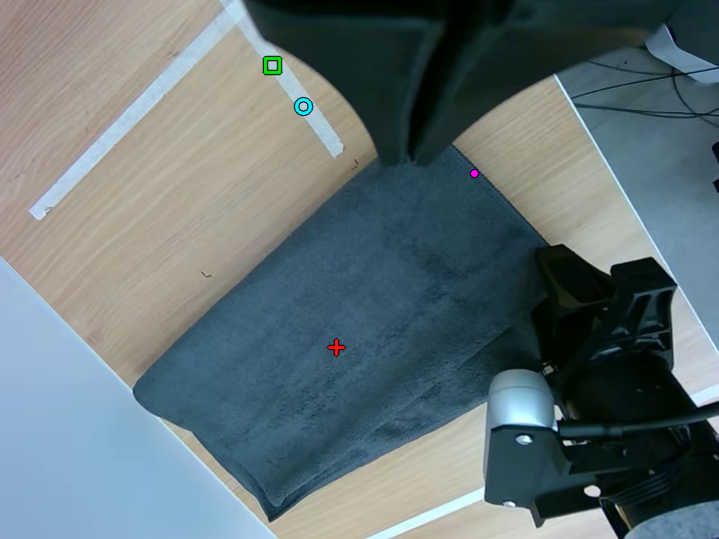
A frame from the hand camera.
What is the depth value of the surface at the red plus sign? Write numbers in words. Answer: Thirty-seven centimetres.
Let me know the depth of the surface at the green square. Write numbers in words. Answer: Thirty-one centimetres.
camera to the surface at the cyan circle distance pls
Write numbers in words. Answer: Thirty-one centimetres.
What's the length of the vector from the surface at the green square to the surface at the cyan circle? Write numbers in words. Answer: Three centimetres.
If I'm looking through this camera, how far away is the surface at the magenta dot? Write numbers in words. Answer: Thirty centimetres.
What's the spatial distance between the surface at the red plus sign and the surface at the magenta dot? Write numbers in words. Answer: Eighteen centimetres.
